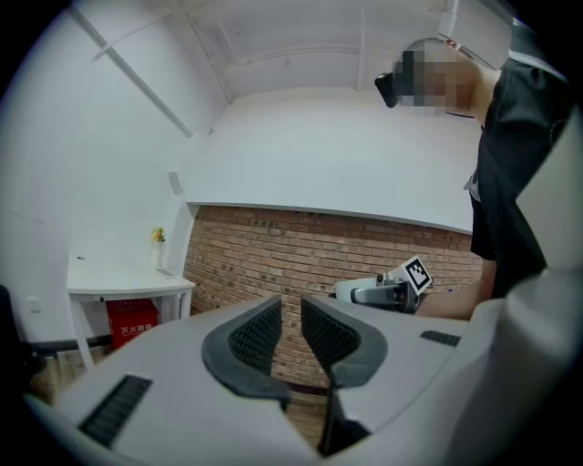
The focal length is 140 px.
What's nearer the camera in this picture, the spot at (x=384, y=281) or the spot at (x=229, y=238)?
The spot at (x=384, y=281)
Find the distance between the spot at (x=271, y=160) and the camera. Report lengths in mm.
1022 mm
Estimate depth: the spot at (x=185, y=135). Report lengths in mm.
1050 mm
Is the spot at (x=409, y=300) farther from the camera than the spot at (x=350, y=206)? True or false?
False
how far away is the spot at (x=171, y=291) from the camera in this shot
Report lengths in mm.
670 mm
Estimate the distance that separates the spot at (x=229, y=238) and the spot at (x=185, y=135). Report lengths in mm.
1230 mm
